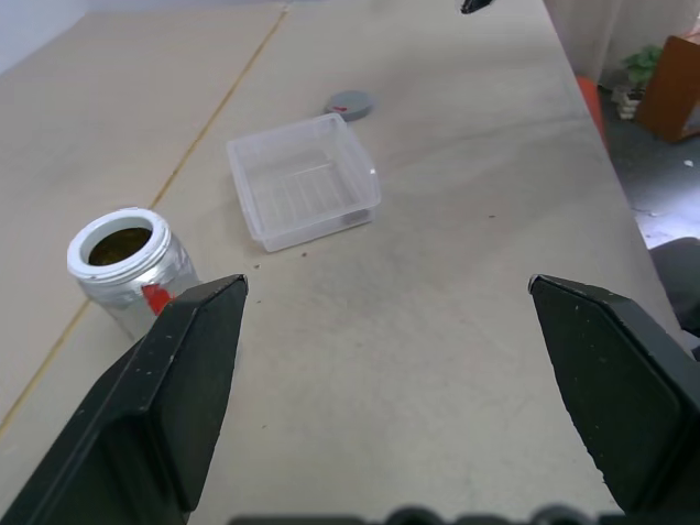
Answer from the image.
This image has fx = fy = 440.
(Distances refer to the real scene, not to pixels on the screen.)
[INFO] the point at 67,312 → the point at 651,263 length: 38.9 cm
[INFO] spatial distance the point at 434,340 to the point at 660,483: 19.2 cm
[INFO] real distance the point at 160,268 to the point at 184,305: 14.7 cm
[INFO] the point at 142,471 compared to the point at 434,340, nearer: the point at 142,471
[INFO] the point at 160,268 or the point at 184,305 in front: the point at 184,305
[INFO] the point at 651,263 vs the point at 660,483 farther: the point at 651,263
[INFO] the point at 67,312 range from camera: 29.5 cm
